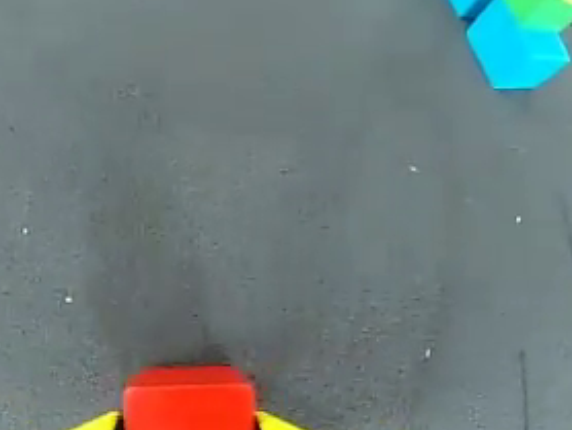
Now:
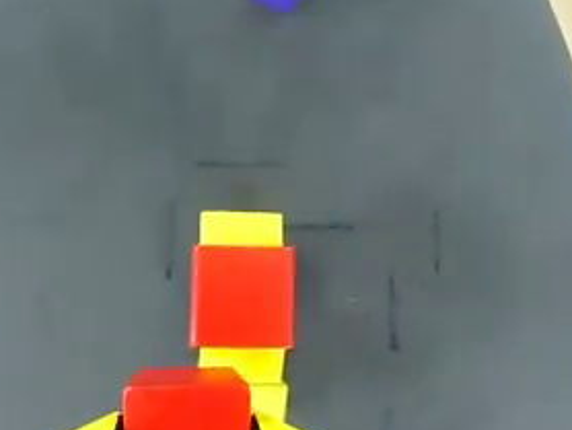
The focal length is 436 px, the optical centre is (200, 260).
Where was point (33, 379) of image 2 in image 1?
[241, 66]
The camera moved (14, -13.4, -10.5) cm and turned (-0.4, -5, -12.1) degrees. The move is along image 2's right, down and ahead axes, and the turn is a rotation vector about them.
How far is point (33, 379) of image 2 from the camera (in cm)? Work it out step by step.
In image 1: (241, 66)
Lens distortion: too large to triangulate
Estimated depth ≈ 24.2 cm
